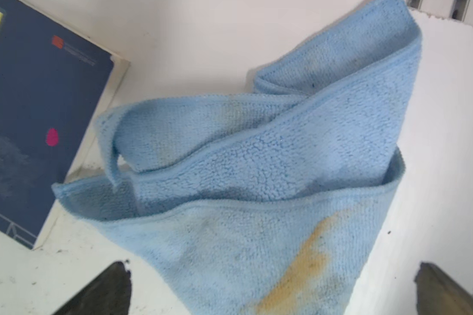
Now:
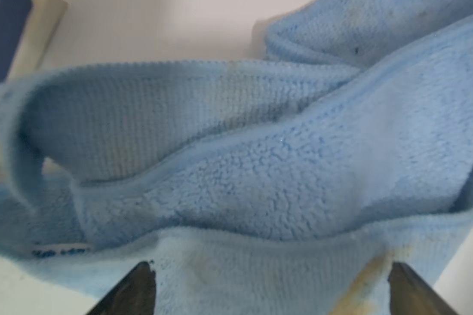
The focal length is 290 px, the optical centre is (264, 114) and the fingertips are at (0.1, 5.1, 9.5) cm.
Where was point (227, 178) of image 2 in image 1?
[228, 164]
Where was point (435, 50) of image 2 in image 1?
[355, 84]
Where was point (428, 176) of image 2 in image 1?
[360, 164]
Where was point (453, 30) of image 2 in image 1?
[365, 71]
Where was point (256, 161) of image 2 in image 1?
[244, 152]
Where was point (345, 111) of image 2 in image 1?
[295, 120]
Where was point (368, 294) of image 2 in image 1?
[324, 245]
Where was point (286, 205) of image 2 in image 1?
[264, 179]
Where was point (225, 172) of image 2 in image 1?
[227, 160]
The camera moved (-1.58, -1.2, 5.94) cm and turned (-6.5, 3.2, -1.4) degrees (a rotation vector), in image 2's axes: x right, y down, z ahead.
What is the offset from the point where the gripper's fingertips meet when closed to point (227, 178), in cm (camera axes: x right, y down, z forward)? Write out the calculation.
Match in image 1: (228, 164)
Lens distortion: small
With the camera's turn undone = (228, 164) rotated by (6.5, -3.2, 1.4) degrees = (211, 130)
Disparity in y = 130 - 178 = -48 px
Pixels from centre = 130 - 114 = 16 px
Depth = (focal length · move down - pixels from centre · move ahead) / disparity = (290 · (-1.2) - 16 · 5.94) / (-48) = (-348 - 95.04) / (-48) = -443.04 / (-48) = 9.2 cm
Right of the camera = (x - centre x) · depth / focal length = (227 - 264) · 9.2 / 290 = -1.2 cm
Down from the camera = (y - centre y) · depth / focal length = (178 - 114) · 9.2 / 290 = 2.0 cm
Offset = (right, down, depth) - fingertips = (-1.2, 2.0, 9.2) - (0.1, 5.1, 9.5) = (-1.3, -3.1, -0.3) cm
Between the fingers? no
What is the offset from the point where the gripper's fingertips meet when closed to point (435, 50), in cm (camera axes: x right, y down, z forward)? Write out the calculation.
Match in image 1: (355, 84)
Lens distortion: small
With the camera's turn undone = (355, 84) rotated by (6.5, -3.2, 1.4) degrees = (340, 53)
Disparity in x = 340 - 435 = -95 px
Pixels from centre = 340 - 264 = 76 px
Depth = (focal length · move right - pixels from centre · move ahead) / disparity = (290 · (-1.58) - 76 · 5.94) / (-95) = (-458.2 - 451.44) / (-95) = -909.64 / (-95) = 9.6 cm
Right of the camera = (x - centre x) · depth / focal length = (435 - 264) · 9.6 / 290 = 5.7 cm
Down from the camera = (y - centre y) · depth / focal length = (50 - 114) · 9.6 / 290 = -2.1 cm
Offset = (right, down, depth) - fingertips = (5.7, -2.1, 9.6) - (0.1, 5.1, 9.5) = (5.6, -7.2, 0.1) cm
Between the fingers? no
